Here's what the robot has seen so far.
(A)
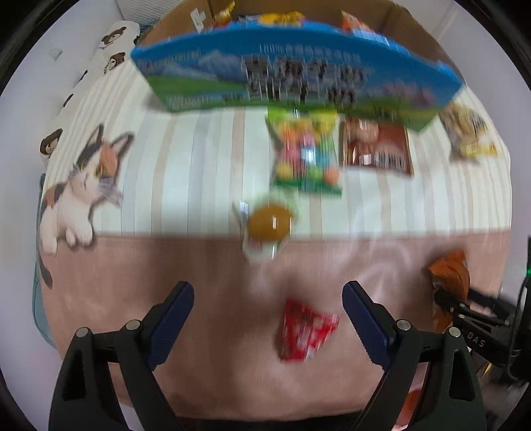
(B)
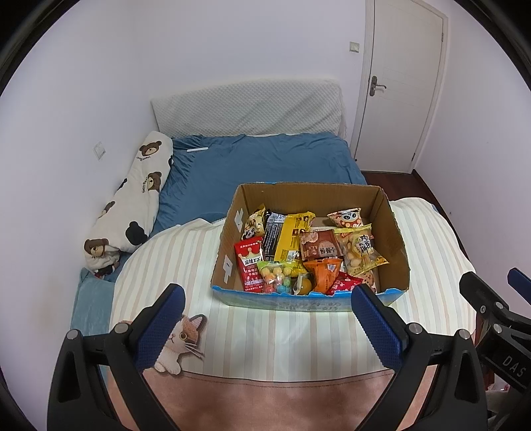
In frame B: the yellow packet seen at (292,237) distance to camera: 41.3cm
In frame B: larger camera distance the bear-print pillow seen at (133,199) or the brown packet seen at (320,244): the bear-print pillow
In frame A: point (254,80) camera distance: 15.3cm
